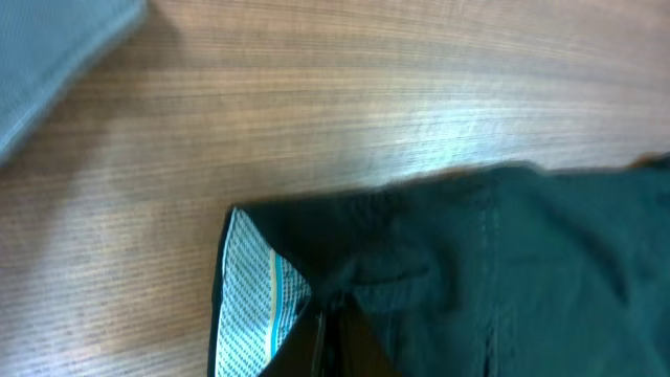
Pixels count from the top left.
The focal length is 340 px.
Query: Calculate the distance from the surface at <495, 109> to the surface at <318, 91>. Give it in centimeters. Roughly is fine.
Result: Close to 10 centimeters.
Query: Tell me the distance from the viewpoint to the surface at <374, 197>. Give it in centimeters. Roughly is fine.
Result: Around 14 centimeters.
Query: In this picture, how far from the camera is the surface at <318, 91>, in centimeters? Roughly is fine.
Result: 13 centimeters.
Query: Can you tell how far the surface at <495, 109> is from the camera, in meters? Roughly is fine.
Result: About 0.18 meters from the camera.
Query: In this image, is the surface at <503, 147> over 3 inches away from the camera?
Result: Yes
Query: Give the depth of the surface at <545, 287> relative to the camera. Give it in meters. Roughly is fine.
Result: The camera is 0.20 meters from the surface at <545, 287>.
